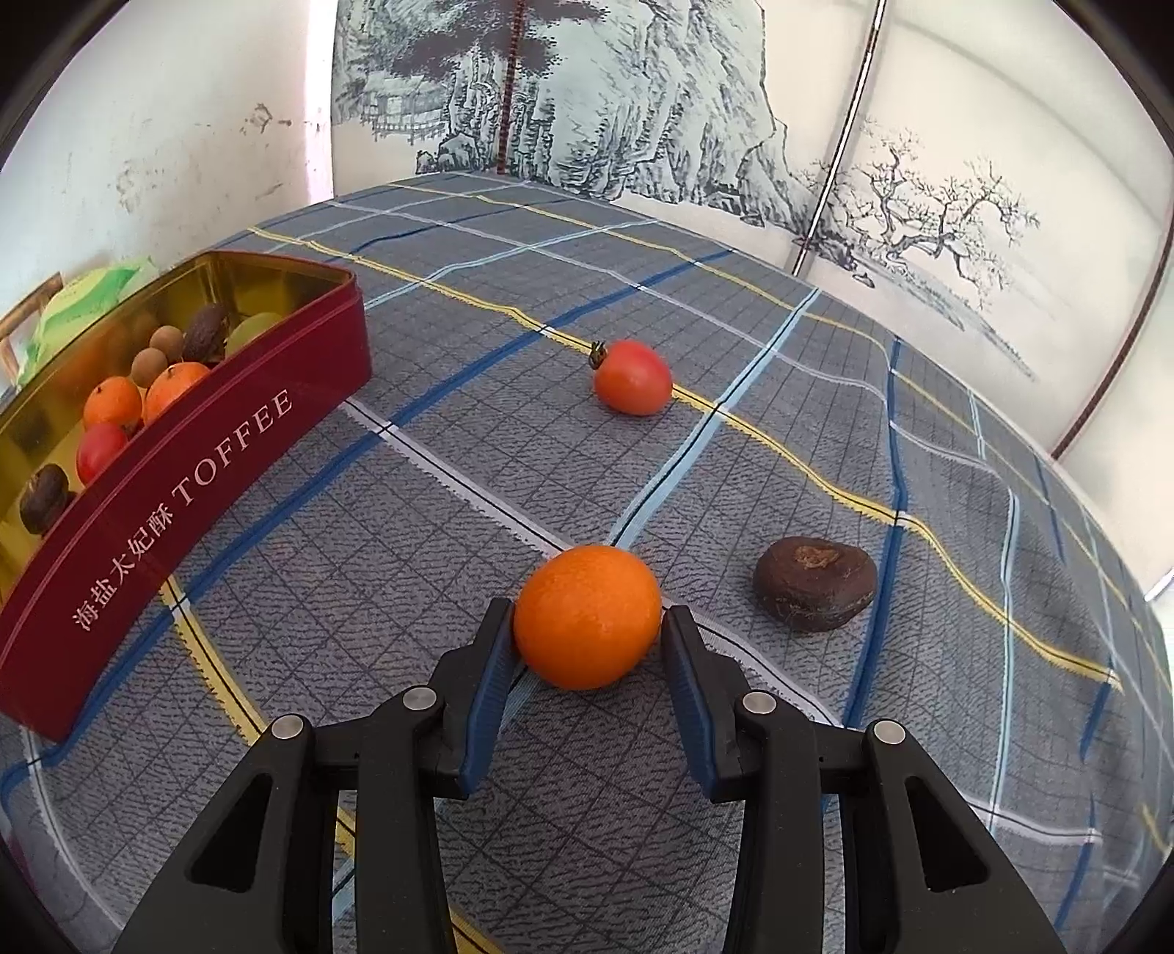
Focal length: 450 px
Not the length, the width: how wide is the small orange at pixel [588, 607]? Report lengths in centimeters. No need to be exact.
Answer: Edge to edge, the small orange at pixel [588, 607] spans 4 cm.
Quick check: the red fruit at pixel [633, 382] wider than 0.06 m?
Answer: no
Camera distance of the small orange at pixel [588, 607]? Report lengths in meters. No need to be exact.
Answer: Seen from the camera, the small orange at pixel [588, 607] lies at a depth of 0.10 m.
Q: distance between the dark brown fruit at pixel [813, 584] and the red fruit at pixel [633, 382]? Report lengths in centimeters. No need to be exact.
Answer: The dark brown fruit at pixel [813, 584] and the red fruit at pixel [633, 382] are 11 cm apart.
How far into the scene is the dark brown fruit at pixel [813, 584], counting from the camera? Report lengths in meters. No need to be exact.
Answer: The dark brown fruit at pixel [813, 584] sits 0.12 m from the camera.
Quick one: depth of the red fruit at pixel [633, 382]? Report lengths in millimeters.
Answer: From where the picture was taken, the red fruit at pixel [633, 382] is about 182 mm away.
